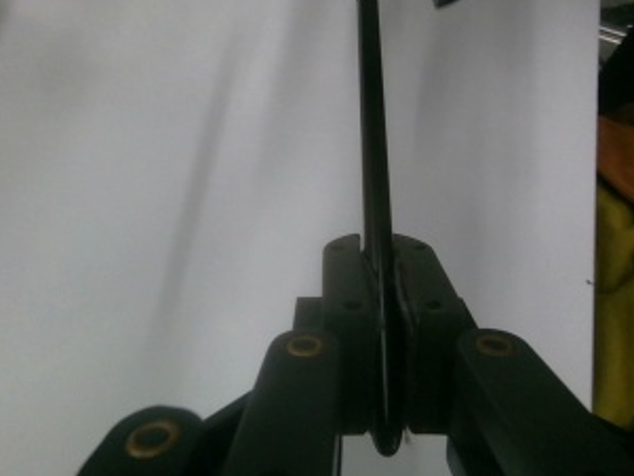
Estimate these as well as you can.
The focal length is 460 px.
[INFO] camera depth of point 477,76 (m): 0.217
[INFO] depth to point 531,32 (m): 0.232
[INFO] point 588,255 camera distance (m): 0.193
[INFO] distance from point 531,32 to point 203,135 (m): 0.176
